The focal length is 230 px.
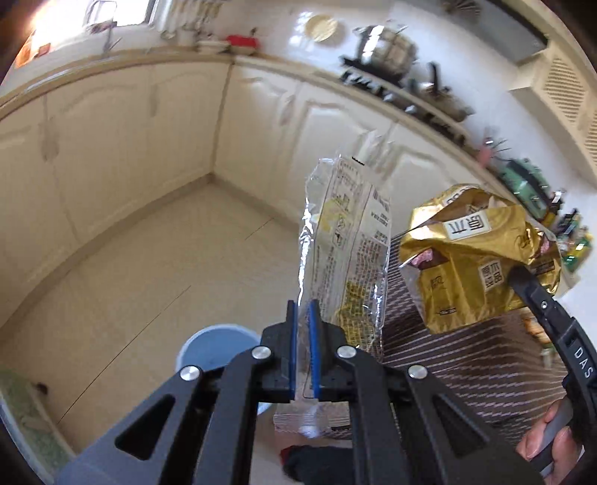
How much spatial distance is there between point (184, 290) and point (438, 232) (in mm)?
892

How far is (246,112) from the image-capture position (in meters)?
0.93

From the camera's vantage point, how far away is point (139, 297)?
718 mm

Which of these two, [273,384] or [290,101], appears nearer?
[273,384]

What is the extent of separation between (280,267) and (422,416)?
1.02 m

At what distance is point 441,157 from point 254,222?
0.94 meters

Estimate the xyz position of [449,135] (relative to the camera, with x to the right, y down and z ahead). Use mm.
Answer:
(696, -532, 813)

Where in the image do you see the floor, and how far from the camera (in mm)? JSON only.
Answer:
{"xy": [155, 295], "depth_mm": 753}

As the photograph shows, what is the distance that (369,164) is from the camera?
828 millimetres

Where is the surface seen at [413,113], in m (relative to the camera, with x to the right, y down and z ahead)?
(0.444, -0.535, 0.710)

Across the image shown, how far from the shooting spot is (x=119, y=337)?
1.930ft

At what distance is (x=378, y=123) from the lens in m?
0.72

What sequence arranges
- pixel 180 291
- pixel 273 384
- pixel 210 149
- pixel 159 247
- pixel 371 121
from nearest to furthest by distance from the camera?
pixel 273 384
pixel 371 121
pixel 180 291
pixel 159 247
pixel 210 149

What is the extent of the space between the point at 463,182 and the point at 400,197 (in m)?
0.27

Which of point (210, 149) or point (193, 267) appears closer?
point (193, 267)

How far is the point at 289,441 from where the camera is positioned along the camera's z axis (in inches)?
20.09

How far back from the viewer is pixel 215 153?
1.16m

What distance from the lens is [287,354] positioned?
7.7cm

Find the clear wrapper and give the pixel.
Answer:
(345,239)
